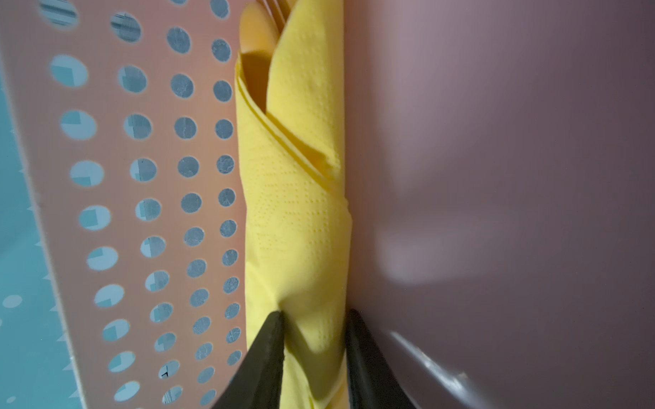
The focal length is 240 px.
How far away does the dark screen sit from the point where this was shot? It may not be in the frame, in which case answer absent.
absent
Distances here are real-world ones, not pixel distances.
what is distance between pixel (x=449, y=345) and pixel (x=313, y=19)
9.7cm
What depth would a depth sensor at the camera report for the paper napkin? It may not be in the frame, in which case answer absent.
8.0cm
